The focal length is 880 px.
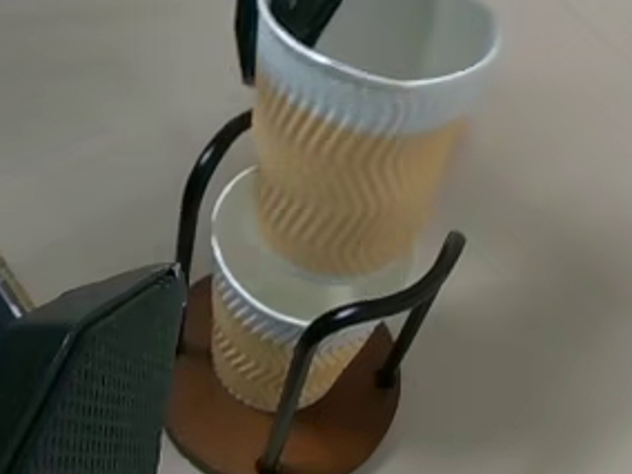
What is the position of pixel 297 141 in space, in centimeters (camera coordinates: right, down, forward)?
(-0.5, -2.8, 25.4)

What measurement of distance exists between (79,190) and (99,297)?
0.339 meters

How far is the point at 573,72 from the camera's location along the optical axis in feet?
1.736

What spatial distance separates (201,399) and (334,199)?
5.18 inches

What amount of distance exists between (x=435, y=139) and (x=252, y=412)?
0.158 meters

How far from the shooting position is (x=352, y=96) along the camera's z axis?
234 mm

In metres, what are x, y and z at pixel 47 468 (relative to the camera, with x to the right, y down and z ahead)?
(-0.020, 0.017, 0.070)

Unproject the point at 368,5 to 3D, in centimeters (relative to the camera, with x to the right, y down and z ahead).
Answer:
(1.8, -7.7, 28.8)

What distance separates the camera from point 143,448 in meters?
0.093

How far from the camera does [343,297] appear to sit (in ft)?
0.980

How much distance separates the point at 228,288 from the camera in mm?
306

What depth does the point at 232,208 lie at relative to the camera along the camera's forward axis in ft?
1.005

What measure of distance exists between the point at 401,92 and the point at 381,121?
1.1 centimetres

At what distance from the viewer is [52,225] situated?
1.322 ft

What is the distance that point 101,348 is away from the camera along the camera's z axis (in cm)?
8.2

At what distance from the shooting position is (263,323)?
0.303 m

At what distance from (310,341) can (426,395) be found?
4.78 inches
